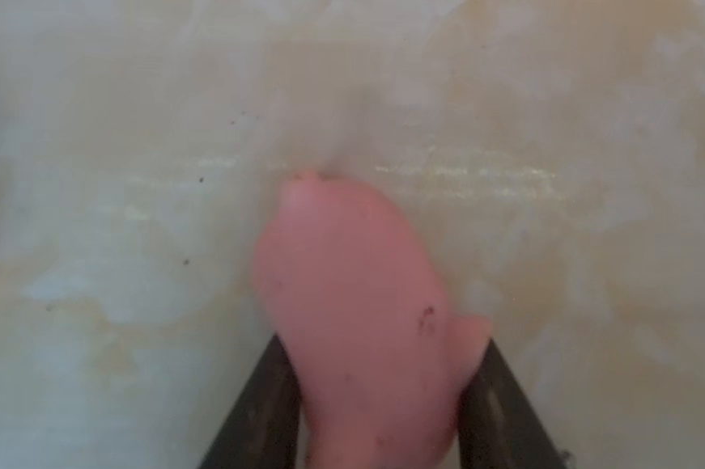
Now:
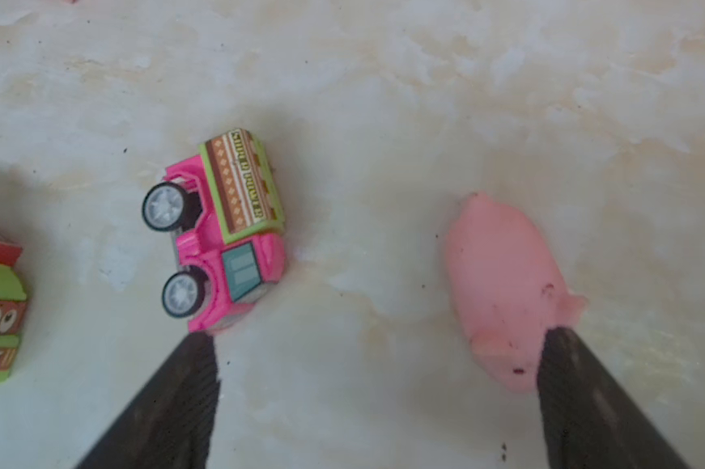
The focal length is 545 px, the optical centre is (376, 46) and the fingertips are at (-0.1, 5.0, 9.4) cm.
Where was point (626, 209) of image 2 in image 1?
[481, 81]
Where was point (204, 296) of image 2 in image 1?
out of view
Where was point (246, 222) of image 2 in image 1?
out of view
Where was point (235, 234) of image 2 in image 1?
out of view
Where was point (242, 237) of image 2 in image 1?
out of view
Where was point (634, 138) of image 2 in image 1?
out of view
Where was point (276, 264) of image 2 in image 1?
out of view
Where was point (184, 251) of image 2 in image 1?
out of view
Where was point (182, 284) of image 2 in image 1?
out of view
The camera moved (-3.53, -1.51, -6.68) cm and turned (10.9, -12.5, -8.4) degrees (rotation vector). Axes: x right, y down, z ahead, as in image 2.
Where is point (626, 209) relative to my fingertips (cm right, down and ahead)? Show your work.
In image 1: (481, 81)
Lens distortion: small
Corrected for the turn = (481, 81) rotated by (-10.9, 12.5, 8.4) degrees = (603, 220)
Parallax in x = 603 - 626 = -23 px
Pixels from centre = 603 - 376 = 227 px
Depth = (focal length × move right - pixels from centre × move ahead) / parallax = (545 × (-3.53) - 227 × (-6.68)) / (-23) = (-1923.85 - (-1516.36)) / (-23) = -407.49 / (-23) = 17.7 cm
Right of the camera ≈ 8.1 cm
Down from the camera ≈ 5.0 cm
Offset = (right, down, depth) - fingertips = (8.1, 5.0, 17.7) - (-0.1, 5.0, 9.4) = (8.2, 0.0, 8.3) cm
Between the fingers? no
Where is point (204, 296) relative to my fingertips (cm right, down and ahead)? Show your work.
In image 1: out of view, so can't triangulate
Depth ≈ 14.8 cm
Right of the camera ≈ -4.7 cm
Down from the camera ≈ 6.4 cm
Offset = (right, down, depth) - fingertips = (-4.7, 6.4, 14.8) - (-0.1, 5.0, 9.4) = (-4.6, 1.4, 5.4) cm
Between the fingers? no
